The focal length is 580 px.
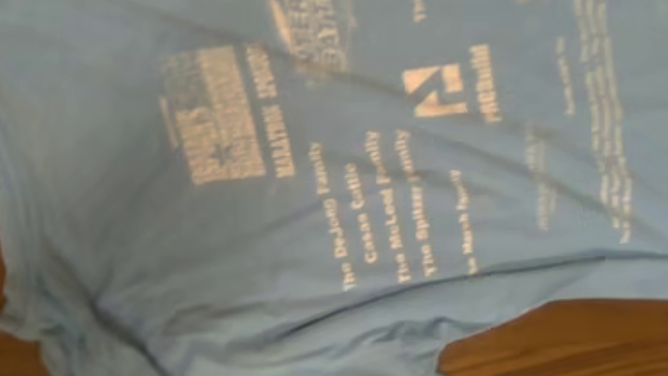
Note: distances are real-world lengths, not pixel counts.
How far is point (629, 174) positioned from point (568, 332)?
127 millimetres

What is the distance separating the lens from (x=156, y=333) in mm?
385

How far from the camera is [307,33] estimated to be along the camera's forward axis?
15.40 inches

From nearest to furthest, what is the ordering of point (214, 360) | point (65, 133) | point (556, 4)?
point (65, 133)
point (214, 360)
point (556, 4)

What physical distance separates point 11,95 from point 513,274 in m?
0.363

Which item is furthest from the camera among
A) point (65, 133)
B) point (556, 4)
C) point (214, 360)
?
point (556, 4)

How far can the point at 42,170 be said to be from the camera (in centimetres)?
36.2

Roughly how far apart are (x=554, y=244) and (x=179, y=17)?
310 millimetres

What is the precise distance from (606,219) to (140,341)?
0.348 meters

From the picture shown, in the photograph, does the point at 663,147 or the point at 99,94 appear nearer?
the point at 99,94

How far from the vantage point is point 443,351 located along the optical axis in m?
0.433

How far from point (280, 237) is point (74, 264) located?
0.138m

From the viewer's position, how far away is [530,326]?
1.464ft

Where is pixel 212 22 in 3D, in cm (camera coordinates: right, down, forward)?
(-8.0, -10.8, 37.8)

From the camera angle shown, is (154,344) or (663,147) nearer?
(154,344)

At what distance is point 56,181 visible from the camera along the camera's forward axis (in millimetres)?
364

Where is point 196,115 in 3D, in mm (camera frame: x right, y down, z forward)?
(-91, -48, 381)

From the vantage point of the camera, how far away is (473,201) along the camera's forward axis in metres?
0.424

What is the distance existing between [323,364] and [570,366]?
197 millimetres

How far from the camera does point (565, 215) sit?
1.442ft

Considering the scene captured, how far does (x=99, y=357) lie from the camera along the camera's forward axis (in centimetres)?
37.3

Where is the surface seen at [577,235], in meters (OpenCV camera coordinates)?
(0.180, 0.036, 0.443)

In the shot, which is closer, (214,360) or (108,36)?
(108,36)
